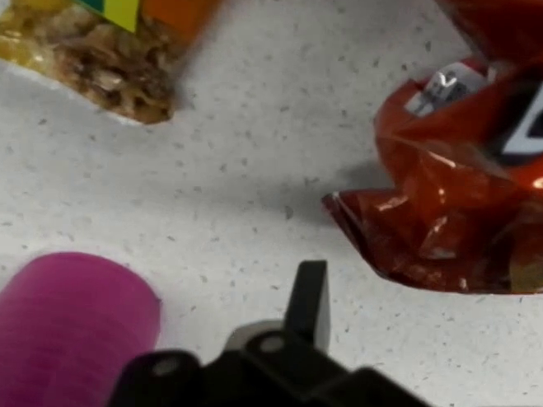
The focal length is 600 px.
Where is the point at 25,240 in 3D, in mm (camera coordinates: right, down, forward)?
(-88, 14, 240)

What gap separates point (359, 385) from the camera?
0.094 metres

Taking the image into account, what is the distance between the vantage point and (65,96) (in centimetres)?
20.3

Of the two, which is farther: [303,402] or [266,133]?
[266,133]

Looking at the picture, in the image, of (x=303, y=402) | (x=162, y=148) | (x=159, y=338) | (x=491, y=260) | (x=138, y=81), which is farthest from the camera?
(x=159, y=338)

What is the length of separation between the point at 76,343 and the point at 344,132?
108 mm

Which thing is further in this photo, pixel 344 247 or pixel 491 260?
pixel 344 247

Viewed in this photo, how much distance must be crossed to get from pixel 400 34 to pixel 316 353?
0.099 meters

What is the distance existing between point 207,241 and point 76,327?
2.00 inches

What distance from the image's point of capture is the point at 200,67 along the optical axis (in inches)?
7.34

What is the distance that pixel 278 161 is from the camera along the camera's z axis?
20.2cm

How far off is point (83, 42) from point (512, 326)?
0.590 ft

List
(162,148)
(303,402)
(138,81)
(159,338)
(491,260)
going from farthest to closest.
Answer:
(159,338)
(162,148)
(138,81)
(491,260)
(303,402)

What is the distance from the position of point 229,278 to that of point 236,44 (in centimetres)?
9.4

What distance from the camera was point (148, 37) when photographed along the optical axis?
154mm

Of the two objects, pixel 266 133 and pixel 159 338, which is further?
pixel 159 338

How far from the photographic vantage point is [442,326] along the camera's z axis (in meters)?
0.234

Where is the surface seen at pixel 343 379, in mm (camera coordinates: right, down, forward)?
(12, 29, 97)

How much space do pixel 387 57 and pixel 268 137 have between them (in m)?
0.047

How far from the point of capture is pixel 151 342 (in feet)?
0.765

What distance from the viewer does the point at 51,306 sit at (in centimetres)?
21.3

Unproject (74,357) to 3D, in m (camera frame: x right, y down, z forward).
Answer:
(-0.060, 0.048, 0.199)

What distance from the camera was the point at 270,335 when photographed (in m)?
0.119
